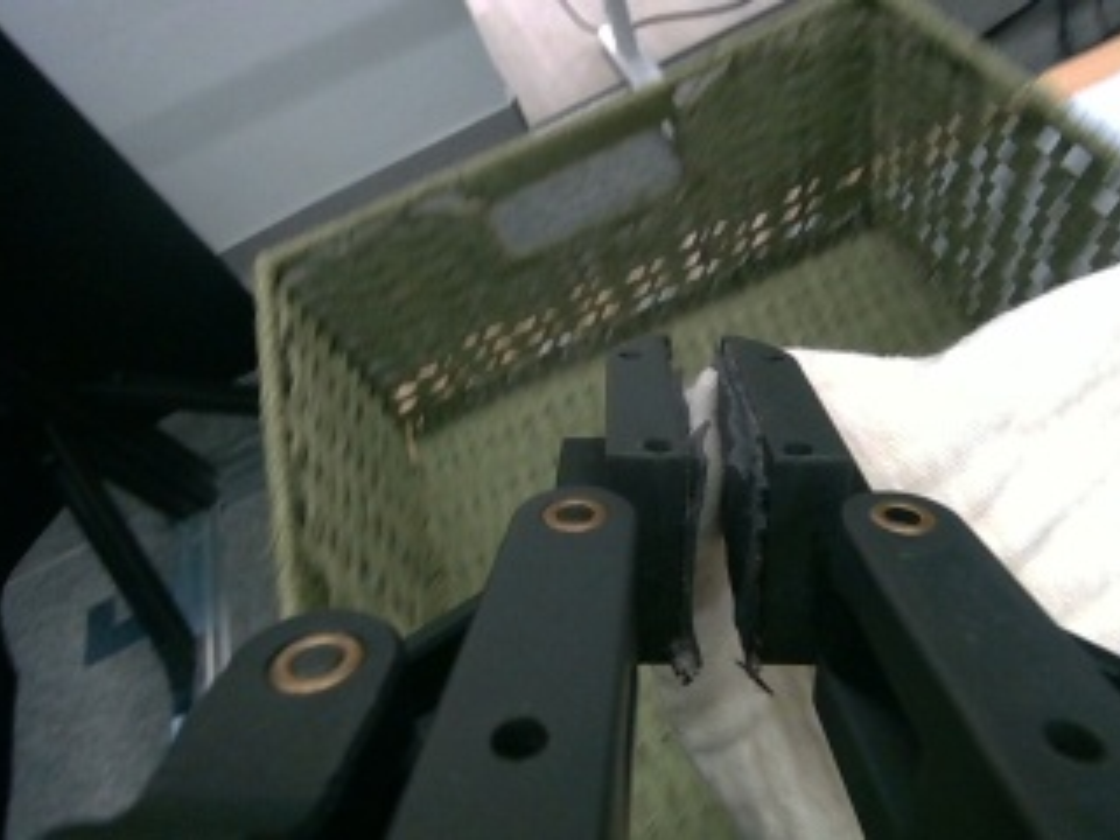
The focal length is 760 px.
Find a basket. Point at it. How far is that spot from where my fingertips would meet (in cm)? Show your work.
Where the fingertips would meet: pixel (713, 463), depth ~ 11.2 cm
Basket: pixel (848, 190), depth ~ 35.3 cm
Forward = object depth - fingertip depth = 35.3 - 11.2 = 24.1 cm
Right of the fingertips ~ 8.7 cm
Down from the fingertips ~ -11.3 cm
Straight-line distance = sqrt(forward**2 + right**2 + down**2) = sqrt(24.1**2 + 8.7**2 + (-11.3)**2) = 28.0 cm
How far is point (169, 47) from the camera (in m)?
1.256
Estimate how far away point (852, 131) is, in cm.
32.8
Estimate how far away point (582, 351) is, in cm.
36.2
